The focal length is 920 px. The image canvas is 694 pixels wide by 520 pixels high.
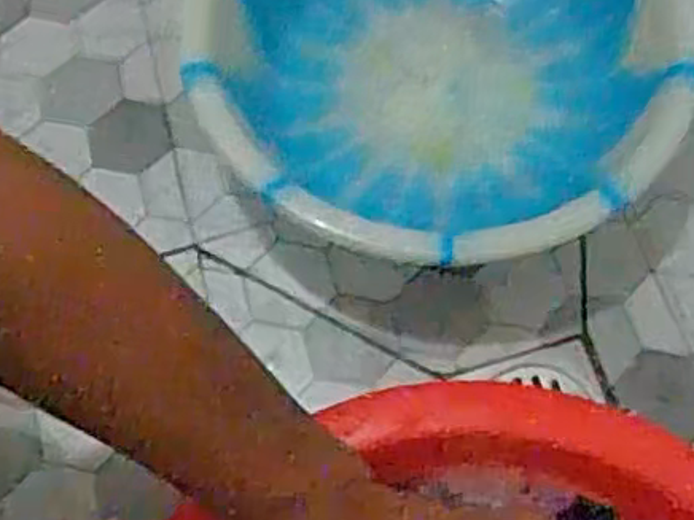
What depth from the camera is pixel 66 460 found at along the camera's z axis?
2.074ft

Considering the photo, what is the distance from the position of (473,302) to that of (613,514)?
176mm

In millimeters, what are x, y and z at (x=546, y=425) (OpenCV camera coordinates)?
(106, 86, 501)

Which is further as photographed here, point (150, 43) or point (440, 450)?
point (150, 43)

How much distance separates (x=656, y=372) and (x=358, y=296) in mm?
208

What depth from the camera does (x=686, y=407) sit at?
2.029 feet

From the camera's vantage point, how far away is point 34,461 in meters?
0.631

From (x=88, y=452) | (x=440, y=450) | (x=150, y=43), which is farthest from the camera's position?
(x=150, y=43)

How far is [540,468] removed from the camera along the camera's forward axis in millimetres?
511

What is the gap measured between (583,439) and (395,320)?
179 millimetres

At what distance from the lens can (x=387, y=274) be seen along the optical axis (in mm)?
650

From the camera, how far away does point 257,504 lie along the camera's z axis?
402mm

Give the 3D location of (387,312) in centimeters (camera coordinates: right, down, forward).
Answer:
(2.9, 3.4, 64.8)

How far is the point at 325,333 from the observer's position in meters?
0.653

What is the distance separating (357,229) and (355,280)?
10.6cm

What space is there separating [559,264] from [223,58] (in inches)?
12.07

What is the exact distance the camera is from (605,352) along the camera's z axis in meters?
0.634

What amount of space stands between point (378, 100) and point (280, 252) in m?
0.145

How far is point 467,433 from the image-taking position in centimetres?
50.0

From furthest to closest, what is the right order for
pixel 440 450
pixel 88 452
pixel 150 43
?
pixel 150 43
pixel 88 452
pixel 440 450

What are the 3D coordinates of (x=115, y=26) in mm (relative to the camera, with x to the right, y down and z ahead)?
(-189, -192, 748)
